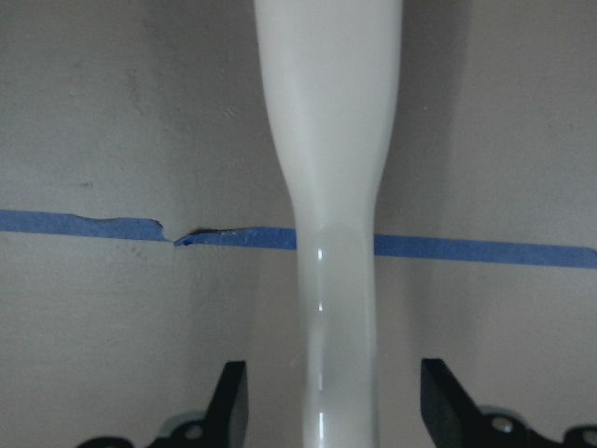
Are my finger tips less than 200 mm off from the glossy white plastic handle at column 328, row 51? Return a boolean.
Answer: True
